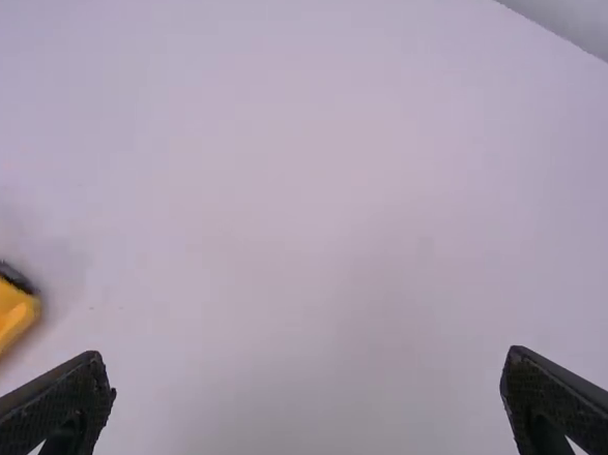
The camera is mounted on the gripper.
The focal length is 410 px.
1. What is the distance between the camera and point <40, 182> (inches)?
8.8 in
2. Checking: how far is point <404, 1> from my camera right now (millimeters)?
304 mm
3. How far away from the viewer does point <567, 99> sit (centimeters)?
27.8 cm
